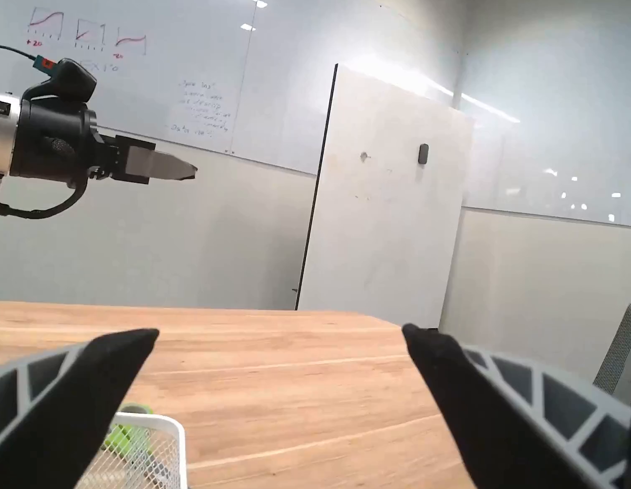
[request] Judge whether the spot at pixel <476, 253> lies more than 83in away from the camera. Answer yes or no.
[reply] Yes.
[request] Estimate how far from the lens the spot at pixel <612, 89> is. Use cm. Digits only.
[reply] 220.3
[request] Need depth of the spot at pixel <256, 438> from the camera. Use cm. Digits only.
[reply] 41.5
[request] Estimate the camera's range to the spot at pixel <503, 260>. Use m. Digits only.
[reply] 2.714
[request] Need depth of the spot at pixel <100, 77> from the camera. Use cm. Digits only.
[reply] 170.4
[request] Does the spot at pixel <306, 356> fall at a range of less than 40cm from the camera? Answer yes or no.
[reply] No.
